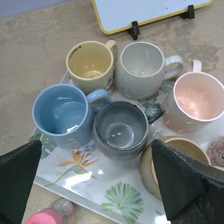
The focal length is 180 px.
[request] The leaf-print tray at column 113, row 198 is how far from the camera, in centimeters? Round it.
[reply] 32 centimeters
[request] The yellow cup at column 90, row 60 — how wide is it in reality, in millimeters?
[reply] 78 millimeters
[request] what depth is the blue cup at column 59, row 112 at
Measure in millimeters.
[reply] 355 millimeters
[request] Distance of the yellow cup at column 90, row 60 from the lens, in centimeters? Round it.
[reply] 35 centimeters
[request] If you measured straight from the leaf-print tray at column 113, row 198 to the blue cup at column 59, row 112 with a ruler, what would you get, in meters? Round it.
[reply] 0.19 meters
